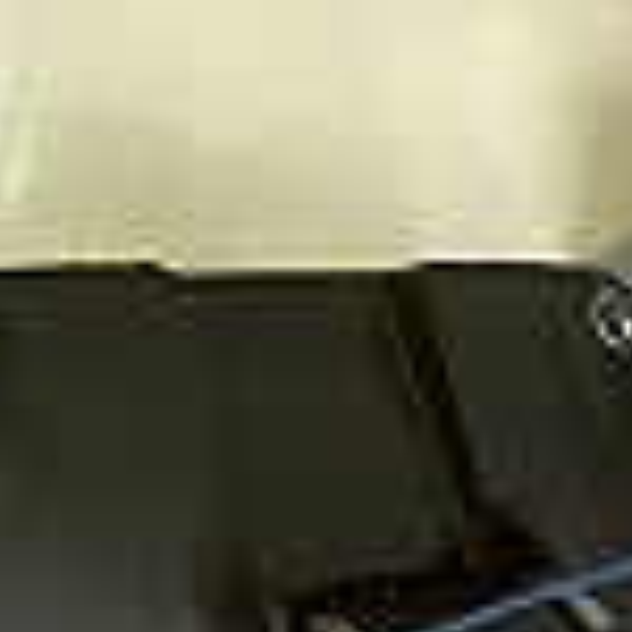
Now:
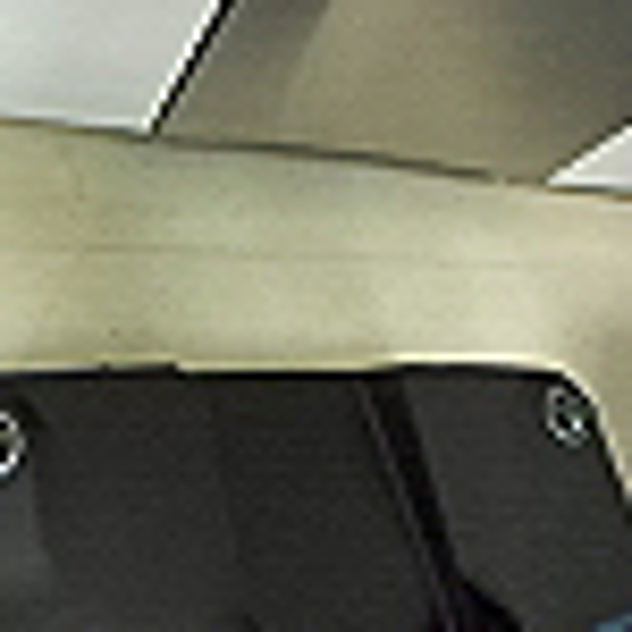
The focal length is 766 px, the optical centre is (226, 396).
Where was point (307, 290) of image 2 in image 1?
[329, 188]
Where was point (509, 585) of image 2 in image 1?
[541, 511]
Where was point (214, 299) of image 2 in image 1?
[225, 198]
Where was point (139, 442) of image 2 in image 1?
[111, 349]
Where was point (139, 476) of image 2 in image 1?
[110, 387]
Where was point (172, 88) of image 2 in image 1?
out of view
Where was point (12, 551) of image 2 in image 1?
out of view
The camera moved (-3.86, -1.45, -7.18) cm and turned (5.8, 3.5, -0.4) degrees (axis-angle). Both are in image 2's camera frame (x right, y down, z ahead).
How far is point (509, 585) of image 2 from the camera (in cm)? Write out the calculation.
Same point in image 1: (541, 511)
Lens distortion: small
Without the rotation = (541, 511) rotated by (-5.8, -3.5, 0.4) degrees = (492, 590)
Parallax in x = 492 − 509 = -17 px
Pixels from centre = 492 − 226 = 266 px
Depth = (focal length × move right − pixels from centre × move ahead) ÷ parallax = (766 × (-3.86) − 266 × (-7.18)) ÷ (-17) = (-2956.76 − (-1909.88)) ÷ (-17) = -1046.88 ÷ (-17) = 61.6 cm
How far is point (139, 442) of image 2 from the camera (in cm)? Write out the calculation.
Same point in image 1: (111, 349)
Lens distortion: small
Without the rotation = (111, 349) rotated by (-5.8, -3.5, 0.4) degrees = (63, 426)
Parallax in x = 63 − 139 = -76 px
Pixels from centre = 63 − 226 = -163 px
Depth = (focal length × move right − pixels from centre × move ahead) ÷ parallax = (766 × (-3.86) − (-163) × (-7.18)) ÷ (-76) = (-2956.76 − 1170.34) ÷ (-76) = -4127.1 ÷ (-76) = 54.3 cm
